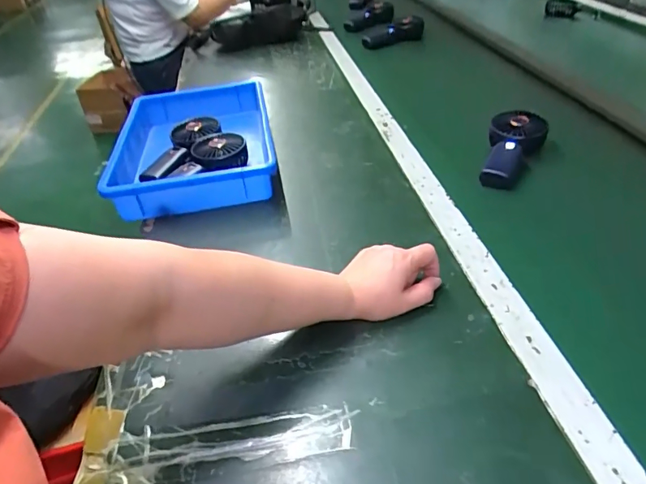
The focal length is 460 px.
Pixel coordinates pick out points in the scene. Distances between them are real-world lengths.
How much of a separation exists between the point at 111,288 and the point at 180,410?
174mm

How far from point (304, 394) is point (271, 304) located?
90mm

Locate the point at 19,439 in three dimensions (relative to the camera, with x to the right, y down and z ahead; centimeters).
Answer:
(-15.0, 9.8, 22.8)

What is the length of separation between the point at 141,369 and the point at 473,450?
31.4cm

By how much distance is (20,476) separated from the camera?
216 mm

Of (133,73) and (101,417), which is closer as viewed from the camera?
(101,417)

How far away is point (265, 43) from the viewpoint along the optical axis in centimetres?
143.9

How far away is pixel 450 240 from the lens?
1.930 feet

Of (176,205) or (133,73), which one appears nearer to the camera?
(176,205)

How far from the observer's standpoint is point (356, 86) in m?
1.107

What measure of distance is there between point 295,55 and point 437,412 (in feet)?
3.957

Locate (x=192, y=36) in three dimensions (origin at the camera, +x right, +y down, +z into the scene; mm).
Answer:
(-451, -709, 1595)

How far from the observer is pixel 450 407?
15.59 inches

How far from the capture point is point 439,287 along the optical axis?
1.661 ft

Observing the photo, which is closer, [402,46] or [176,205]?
[176,205]

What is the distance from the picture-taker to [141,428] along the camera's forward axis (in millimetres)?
406

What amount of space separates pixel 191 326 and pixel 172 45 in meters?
1.577

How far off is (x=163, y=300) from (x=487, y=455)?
27.1 cm

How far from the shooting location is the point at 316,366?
17.49 inches

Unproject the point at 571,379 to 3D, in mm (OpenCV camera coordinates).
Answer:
(225, 125, 417)

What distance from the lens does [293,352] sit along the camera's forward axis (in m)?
0.462

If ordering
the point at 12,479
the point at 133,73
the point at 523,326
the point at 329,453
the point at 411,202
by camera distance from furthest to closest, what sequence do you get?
the point at 133,73 > the point at 411,202 > the point at 523,326 > the point at 329,453 > the point at 12,479

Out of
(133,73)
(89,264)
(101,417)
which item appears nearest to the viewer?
(89,264)
